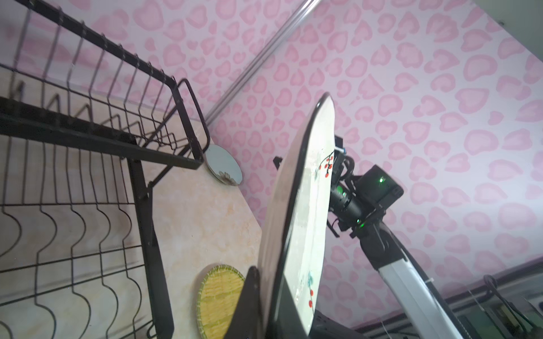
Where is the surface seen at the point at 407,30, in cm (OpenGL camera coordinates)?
(46.3, 42.1, -61.2)

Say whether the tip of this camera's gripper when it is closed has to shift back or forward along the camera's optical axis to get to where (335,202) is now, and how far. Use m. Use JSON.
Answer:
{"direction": "forward", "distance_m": 0.275}

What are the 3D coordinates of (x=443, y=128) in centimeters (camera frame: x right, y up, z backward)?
(55.0, 11.7, -58.0)

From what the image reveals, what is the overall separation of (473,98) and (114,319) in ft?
3.204

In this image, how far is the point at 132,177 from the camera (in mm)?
440

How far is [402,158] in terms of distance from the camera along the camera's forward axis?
62.4cm

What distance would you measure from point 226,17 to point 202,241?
2.116ft

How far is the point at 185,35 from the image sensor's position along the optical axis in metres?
0.575

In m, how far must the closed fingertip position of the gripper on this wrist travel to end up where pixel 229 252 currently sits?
0.524

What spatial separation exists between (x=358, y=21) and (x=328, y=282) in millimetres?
898

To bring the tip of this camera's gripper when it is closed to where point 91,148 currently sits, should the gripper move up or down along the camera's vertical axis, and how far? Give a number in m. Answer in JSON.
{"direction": "up", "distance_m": 0.071}

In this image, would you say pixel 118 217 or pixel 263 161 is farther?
pixel 263 161

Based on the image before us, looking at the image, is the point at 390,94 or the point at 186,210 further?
the point at 390,94

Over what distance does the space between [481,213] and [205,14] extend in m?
0.967

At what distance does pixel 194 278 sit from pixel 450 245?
0.739m

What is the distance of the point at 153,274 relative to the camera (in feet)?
1.143

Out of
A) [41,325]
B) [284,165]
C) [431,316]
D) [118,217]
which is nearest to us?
[284,165]

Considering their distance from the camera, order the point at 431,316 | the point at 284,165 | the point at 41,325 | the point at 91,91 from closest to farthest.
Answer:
1. the point at 284,165
2. the point at 41,325
3. the point at 431,316
4. the point at 91,91

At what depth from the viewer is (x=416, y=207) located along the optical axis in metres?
0.609

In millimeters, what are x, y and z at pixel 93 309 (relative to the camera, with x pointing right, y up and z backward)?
(-266, -204, -295)

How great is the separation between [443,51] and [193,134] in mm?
767

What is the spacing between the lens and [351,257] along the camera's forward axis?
27.15 inches

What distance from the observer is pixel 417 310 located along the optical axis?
30.9 centimetres

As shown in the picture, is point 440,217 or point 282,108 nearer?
point 440,217

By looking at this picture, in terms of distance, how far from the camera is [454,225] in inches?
22.40

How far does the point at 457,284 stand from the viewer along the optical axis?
22.28 inches

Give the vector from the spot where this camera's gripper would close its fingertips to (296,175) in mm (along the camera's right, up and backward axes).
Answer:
(14, 48, 17)
